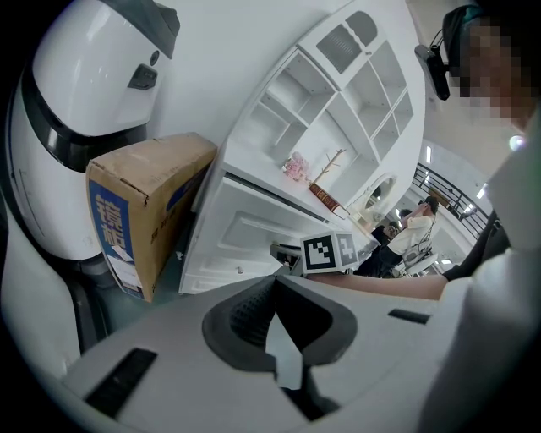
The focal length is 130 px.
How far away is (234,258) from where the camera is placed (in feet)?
1.384

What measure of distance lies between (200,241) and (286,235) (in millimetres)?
243

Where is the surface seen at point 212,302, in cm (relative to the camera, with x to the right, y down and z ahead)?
(-3.6, 5.2, 6.4)

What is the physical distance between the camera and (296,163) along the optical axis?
53.9 cm

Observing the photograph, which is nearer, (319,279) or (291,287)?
(291,287)

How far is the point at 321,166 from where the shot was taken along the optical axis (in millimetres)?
982

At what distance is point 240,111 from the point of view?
1.876ft

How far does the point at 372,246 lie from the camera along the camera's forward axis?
153.6 cm

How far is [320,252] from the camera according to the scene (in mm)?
199

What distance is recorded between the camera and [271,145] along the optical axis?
0.764 meters

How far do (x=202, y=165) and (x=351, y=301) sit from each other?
54.9 centimetres

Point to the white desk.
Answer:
(253, 165)

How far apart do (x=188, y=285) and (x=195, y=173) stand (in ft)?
1.653

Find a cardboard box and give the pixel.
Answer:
[139,211]

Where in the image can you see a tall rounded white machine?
(76,111)

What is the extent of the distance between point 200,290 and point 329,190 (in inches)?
50.47

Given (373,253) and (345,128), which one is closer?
(345,128)

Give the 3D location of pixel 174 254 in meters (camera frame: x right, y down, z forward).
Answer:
(-0.626, 0.255, 0.679)

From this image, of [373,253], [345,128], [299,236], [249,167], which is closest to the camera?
[249,167]

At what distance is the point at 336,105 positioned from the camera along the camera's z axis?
22.33 inches
